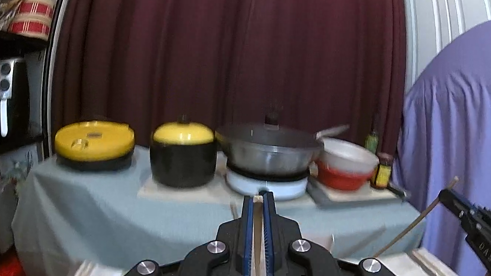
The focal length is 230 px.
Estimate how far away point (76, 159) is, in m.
0.492
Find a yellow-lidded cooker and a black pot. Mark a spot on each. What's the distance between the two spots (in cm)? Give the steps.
Yellow-lidded cooker: pixel (95, 144), depth ≈ 54.7 cm
Black pot: pixel (183, 149), depth ≈ 59.4 cm
Offset across the image ≈ 28.1 cm
Depth offset = 59.4 − 54.7 = 4.7 cm
Straight-line distance = √(offset across the image² + depth offset²) = √(28.1² + 4.7²) = 28.5 cm
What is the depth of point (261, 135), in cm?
60.3
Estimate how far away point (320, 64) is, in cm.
98.5
